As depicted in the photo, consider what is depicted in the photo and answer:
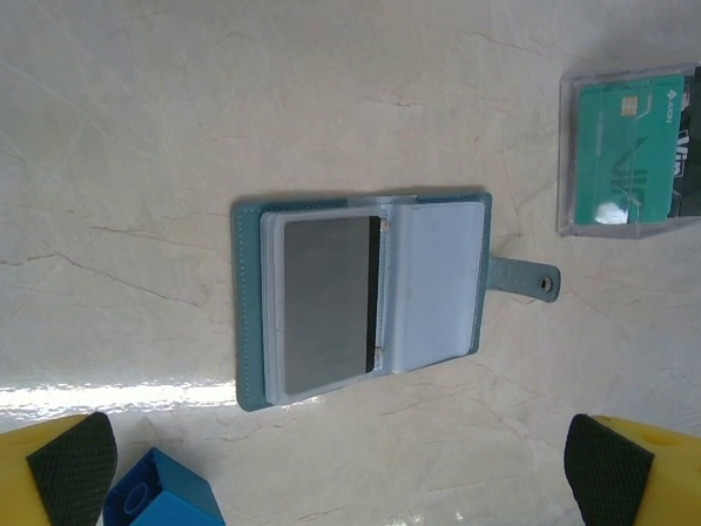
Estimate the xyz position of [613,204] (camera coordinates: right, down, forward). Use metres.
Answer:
(0.173, -0.038, 0.307)

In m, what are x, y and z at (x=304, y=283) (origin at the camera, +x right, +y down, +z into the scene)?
(-0.022, 0.010, 0.219)

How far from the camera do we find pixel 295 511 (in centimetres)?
26.3

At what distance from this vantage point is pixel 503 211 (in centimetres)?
29.5

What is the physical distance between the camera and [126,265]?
0.615 ft

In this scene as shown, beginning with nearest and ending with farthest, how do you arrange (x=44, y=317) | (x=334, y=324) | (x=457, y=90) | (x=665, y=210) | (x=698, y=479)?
1. (x=698, y=479)
2. (x=44, y=317)
3. (x=334, y=324)
4. (x=457, y=90)
5. (x=665, y=210)

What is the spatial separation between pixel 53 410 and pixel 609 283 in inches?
15.33

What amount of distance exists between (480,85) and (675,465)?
0.772 ft

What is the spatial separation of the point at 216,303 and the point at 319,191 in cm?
7.3

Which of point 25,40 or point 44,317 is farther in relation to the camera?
point 44,317

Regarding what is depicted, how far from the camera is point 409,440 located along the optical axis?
0.979 feet

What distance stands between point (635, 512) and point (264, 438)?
197 mm

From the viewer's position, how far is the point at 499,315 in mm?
316

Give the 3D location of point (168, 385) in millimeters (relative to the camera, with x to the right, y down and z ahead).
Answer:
(-83, 56, 208)

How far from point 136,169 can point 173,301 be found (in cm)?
5.8

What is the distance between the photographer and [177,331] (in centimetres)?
20.5

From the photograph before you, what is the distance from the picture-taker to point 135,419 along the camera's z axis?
7.99 inches

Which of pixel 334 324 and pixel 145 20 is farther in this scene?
pixel 334 324

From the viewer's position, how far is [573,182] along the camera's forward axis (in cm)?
31.6

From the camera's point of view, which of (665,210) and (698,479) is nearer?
(698,479)

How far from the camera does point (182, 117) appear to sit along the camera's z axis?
18.6cm

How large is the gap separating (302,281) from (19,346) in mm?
117

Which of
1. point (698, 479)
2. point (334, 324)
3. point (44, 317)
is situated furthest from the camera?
point (334, 324)
